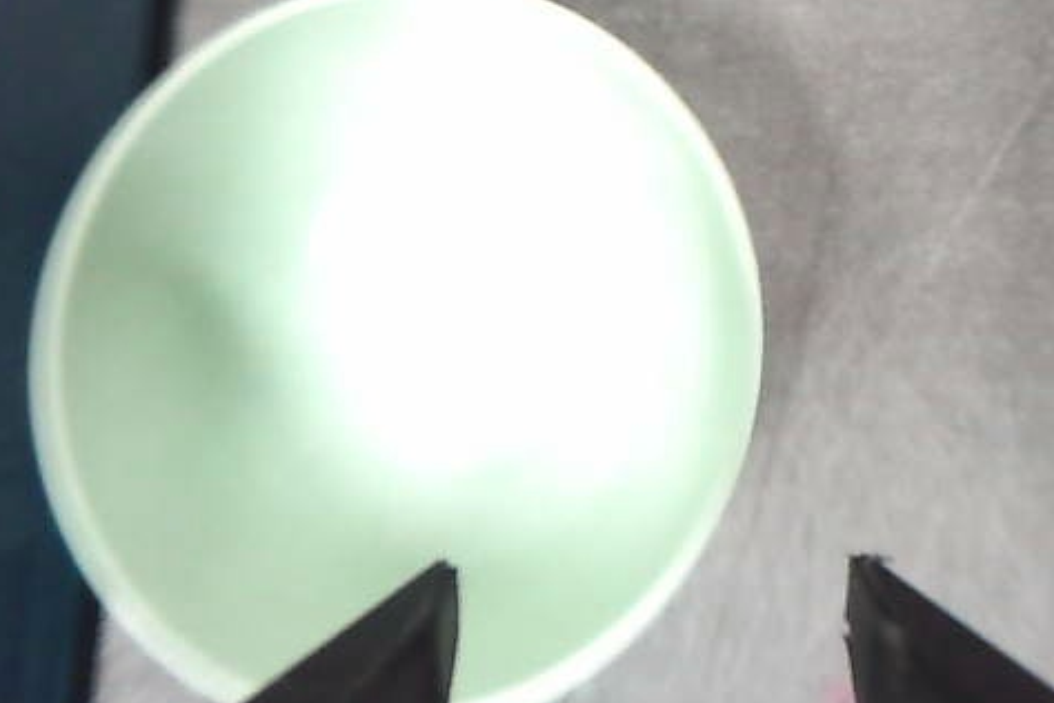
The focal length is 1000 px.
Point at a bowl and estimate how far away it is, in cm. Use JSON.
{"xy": [396, 341], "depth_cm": 24.1}
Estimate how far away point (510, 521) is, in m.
0.23
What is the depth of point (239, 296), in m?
0.24
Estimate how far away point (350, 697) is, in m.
0.09
